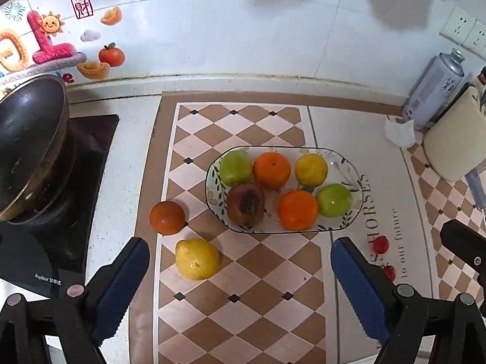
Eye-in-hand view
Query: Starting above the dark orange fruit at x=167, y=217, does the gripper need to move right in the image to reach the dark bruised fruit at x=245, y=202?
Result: yes
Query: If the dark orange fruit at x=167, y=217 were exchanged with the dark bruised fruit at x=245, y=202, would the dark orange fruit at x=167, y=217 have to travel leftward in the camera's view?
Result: no
